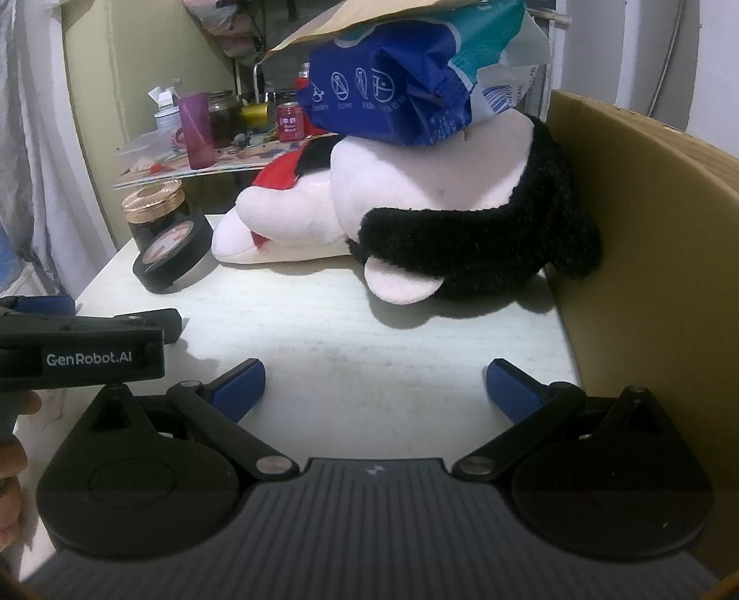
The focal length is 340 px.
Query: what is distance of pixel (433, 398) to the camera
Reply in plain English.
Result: Approximately 5.4 in.
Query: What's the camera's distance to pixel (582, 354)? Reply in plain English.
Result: The camera is 5.4 in from pixel (582, 354).
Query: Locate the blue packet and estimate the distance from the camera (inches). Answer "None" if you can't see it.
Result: (397, 88), 4.0 in
